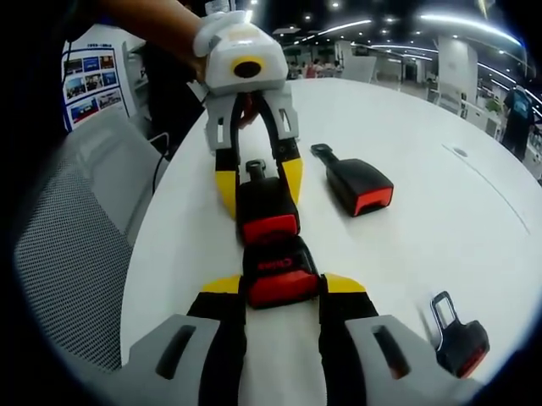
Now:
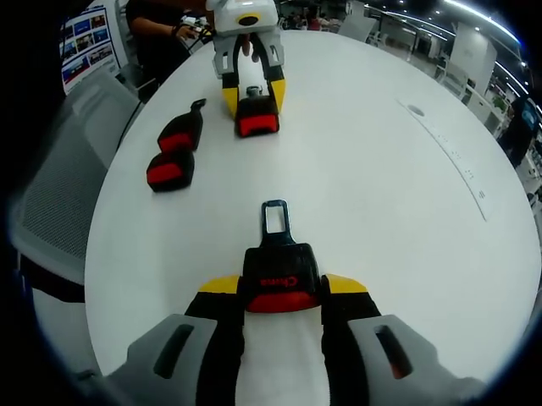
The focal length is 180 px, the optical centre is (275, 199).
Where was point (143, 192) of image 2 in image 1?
hidden
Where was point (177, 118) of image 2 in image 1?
[248, 188]
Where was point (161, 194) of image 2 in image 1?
[259, 312]
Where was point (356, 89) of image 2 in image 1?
[408, 140]
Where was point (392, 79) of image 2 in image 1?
[420, 121]
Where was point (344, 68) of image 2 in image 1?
[380, 117]
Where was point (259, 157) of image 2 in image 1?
[386, 243]
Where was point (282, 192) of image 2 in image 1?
[425, 279]
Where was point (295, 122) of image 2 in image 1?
hidden
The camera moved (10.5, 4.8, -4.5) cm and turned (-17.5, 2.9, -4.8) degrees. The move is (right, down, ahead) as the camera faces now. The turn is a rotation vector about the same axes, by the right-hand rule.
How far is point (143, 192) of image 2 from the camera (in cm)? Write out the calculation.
In image 1: hidden, so can't triangulate
Estimated depth ~ 17.4 cm
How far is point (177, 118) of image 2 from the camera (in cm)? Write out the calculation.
In image 1: (248, 188)
Lens distortion: too large to triangulate
Estimated depth ~ 20.4 cm
